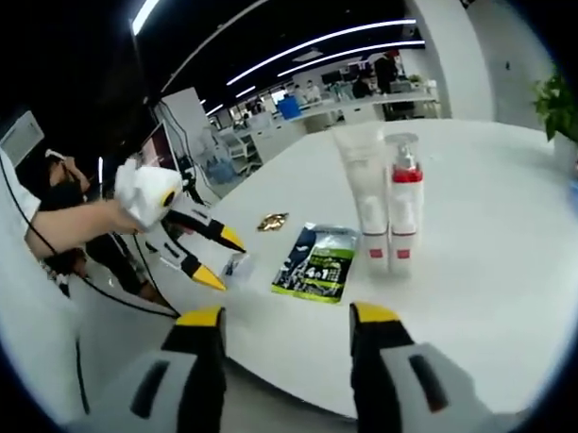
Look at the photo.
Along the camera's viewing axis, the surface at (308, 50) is 382 cm out.
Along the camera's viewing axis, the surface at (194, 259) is 23 cm out.
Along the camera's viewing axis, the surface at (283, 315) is 24 cm out.
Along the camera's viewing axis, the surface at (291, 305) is 26 cm out.
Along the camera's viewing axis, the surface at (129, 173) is 16 cm out.
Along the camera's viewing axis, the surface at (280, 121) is 284 cm out.
